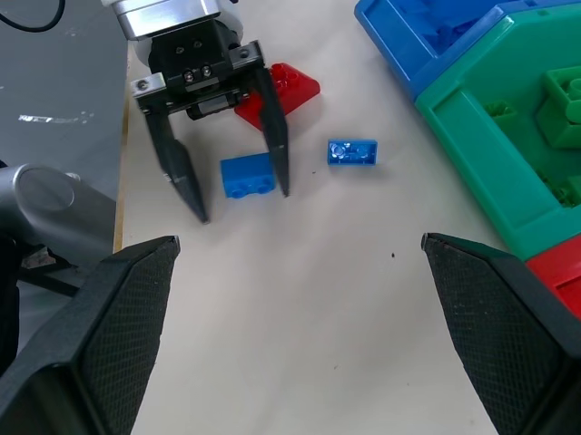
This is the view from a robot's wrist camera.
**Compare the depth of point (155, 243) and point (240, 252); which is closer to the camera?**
point (155, 243)

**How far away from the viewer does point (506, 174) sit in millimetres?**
181 millimetres

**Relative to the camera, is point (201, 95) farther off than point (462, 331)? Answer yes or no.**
yes

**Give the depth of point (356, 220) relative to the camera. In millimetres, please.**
214 millimetres

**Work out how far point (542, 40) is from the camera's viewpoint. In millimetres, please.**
198 millimetres

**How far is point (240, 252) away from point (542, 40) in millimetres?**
207 millimetres

